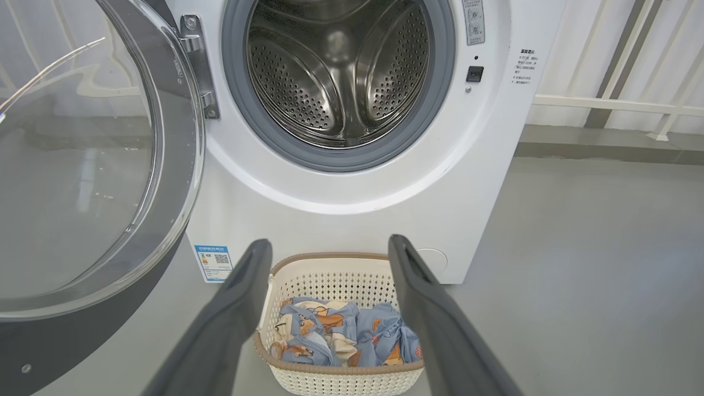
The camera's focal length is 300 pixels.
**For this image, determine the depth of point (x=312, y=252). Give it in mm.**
It's about 587 mm away.

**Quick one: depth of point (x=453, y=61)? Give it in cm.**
The depth is 41.7 cm.

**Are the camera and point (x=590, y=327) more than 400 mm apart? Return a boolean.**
True

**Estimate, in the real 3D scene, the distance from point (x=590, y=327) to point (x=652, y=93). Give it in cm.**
Straight line: 128.5 cm.

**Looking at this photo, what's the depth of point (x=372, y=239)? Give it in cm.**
About 57.6 cm.

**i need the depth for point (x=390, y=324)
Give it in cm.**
Approximately 49.5 cm.

